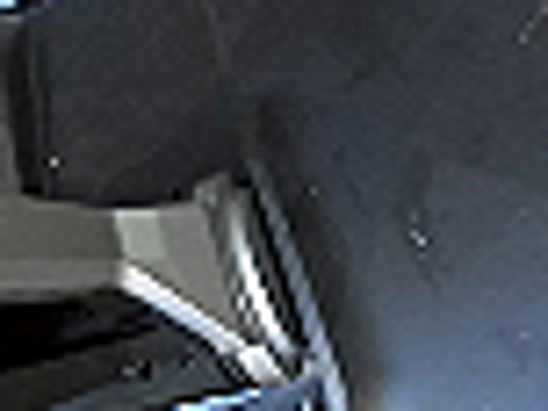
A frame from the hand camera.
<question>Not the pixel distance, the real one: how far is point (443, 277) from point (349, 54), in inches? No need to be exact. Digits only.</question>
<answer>6</answer>
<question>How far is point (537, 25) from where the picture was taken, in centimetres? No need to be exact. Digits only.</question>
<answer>40</answer>
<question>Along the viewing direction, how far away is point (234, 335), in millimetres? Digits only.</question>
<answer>306</answer>
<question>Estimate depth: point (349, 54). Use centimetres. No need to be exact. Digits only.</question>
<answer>43</answer>
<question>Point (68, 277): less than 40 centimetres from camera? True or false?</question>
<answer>True</answer>
